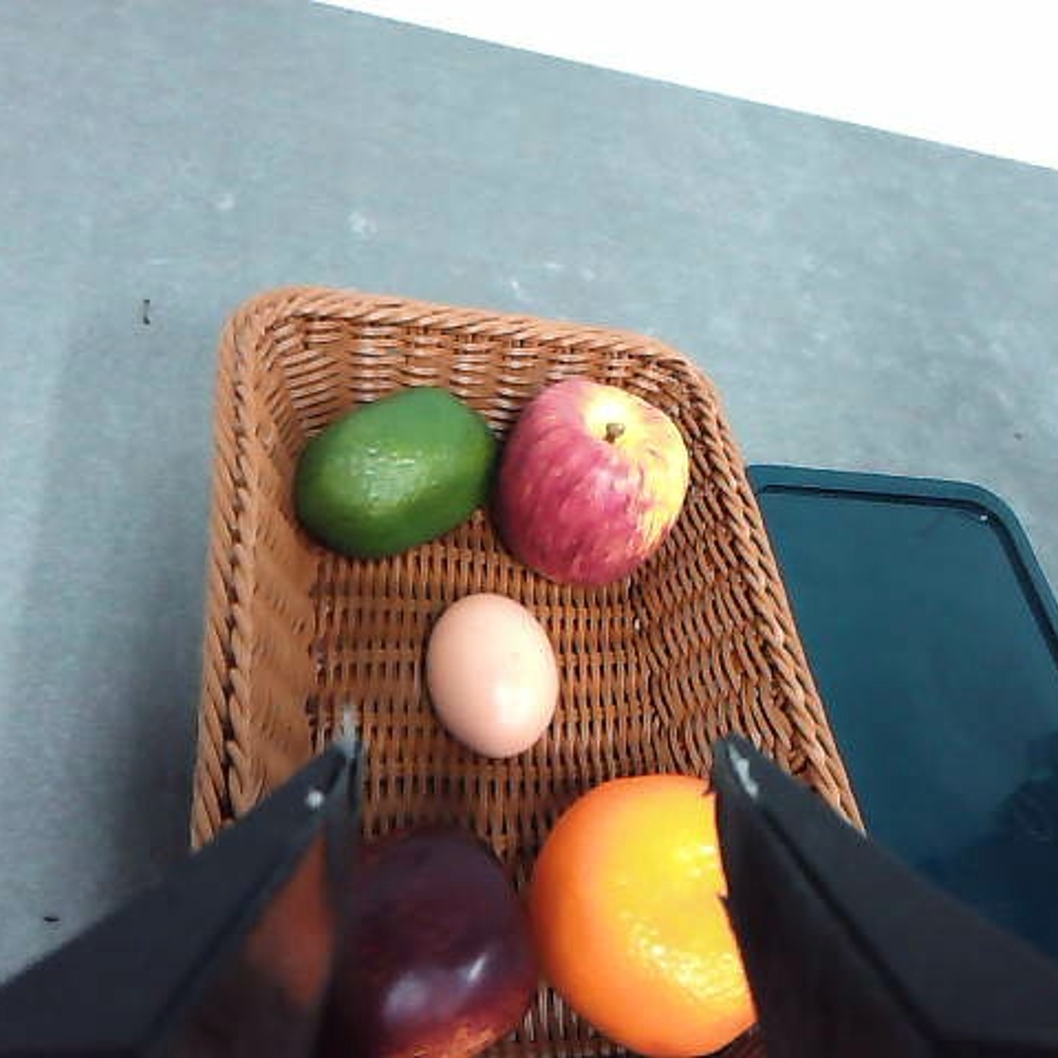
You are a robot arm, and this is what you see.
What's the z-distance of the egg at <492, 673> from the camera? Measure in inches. Around 12.9 inches.
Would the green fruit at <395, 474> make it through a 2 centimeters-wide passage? No.
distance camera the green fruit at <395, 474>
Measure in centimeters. Around 34.5 centimeters.
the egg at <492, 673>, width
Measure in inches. Around 1.7 inches.
